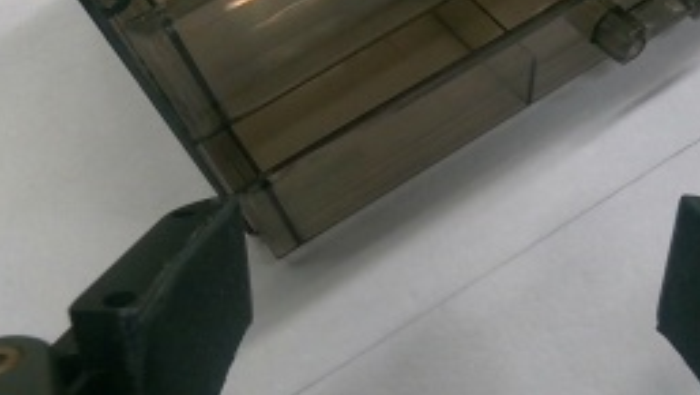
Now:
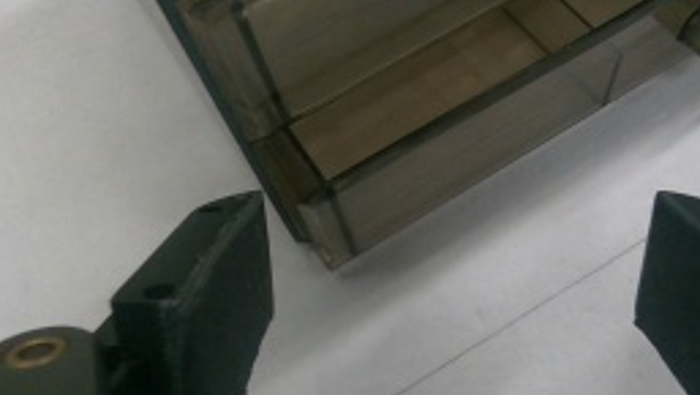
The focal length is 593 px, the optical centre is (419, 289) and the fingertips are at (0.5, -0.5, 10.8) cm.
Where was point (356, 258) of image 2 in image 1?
[301, 247]
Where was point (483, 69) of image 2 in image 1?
[409, 69]
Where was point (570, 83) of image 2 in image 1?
[496, 82]
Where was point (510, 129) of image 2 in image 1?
[437, 125]
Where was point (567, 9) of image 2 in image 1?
[485, 14]
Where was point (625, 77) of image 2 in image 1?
[548, 78]
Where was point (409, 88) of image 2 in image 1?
[340, 90]
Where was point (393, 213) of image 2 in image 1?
[333, 204]
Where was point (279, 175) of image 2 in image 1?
[221, 170]
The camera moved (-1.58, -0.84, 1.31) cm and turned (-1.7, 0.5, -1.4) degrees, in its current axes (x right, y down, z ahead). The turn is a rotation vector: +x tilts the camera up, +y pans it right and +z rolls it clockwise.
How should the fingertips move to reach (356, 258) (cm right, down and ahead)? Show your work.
Match in image 1: (301, 247)
Lens distortion: small
With the camera's turn undone = (301, 247) rotated by (1.7, -0.5, 1.4) degrees = (297, 226)
Shift in x = 297 - 356 = -59 px
Pixels from centre = 297 - 419 = -122 px
Depth = (focal length * move right - pixels from centre * move ahead) / shift = (593 * (-1.58) - (-122) * 1.31) / (-59) = (-936.94 - (-159.82)) / (-59) = -777.12 / (-59) = 13.2 cm
Right of the camera = (x - centre x) * depth / focal length = (356 - 419) * 13.2 / 593 = -1.4 cm
Down from the camera = (y - centre y) * depth / focal length = (258 - 289) * 13.2 / 593 = -0.7 cm
Offset = (right, down, depth) - fingertips = (-1.4, -0.7, 13.2) - (0.5, -0.5, 10.8) = (-1.9, -0.2, 2.4) cm
Would closing now pinch that exact spot? no
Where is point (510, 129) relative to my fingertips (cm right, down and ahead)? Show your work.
Match in image 1: (437, 125)
Lens distortion: small
With the camera's turn undone = (437, 125) rotated by (1.7, -0.5, 1.4) degrees = (436, 106)
Shift in x = 436 - 510 = -74 px
Pixels from centre = 436 - 419 = 17 px
Depth = (focal length * move right - pixels from centre * move ahead) / shift = (593 * (-1.58) - 17 * 1.31) / (-74) = (-936.94 - 22.27) / (-74) = -959.21 / (-74) = 13.0 cm
Right of the camera = (x - centre x) * depth / focal length = (510 - 419) * 13.0 / 593 = 2.0 cm
Down from the camera = (y - centre y) * depth / focal length = (129 - 289) * 13.0 / 593 = -3.5 cm
Offset = (right, down, depth) - fingertips = (2.0, -3.5, 13.0) - (0.5, -0.5, 10.8) = (1.5, -3.0, 2.2) cm
Would closing now pinch that exact spot? no
